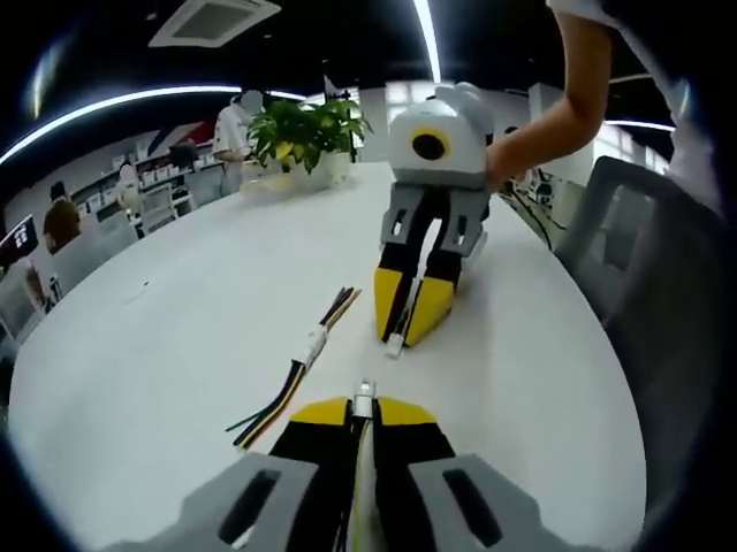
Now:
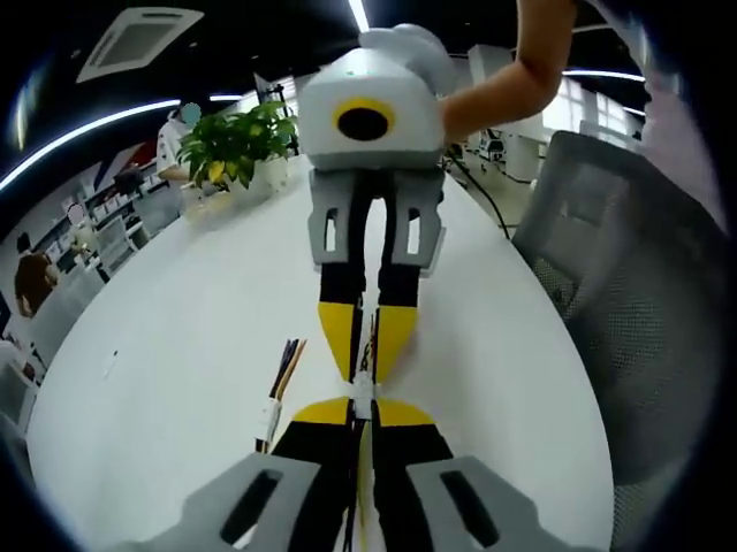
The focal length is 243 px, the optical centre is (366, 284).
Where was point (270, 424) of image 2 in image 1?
[313, 349]
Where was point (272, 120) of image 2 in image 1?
[344, 116]
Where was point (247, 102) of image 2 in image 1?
[309, 104]
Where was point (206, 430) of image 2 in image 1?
[233, 352]
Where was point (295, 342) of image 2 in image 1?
[350, 289]
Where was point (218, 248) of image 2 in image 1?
[274, 218]
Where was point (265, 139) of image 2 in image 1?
[334, 133]
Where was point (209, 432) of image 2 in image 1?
[235, 354]
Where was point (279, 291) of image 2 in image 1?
[337, 252]
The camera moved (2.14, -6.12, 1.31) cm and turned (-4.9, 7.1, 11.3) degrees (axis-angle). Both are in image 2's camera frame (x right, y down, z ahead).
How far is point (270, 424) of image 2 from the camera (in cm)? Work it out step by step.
Match in image 1: (313, 349)
Lens distortion: too large to triangulate
Estimated depth ≈ 14.2 cm
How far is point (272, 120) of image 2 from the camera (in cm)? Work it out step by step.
Match in image 1: (344, 116)
Lens distortion: too large to triangulate
Estimated depth ≈ 50.5 cm
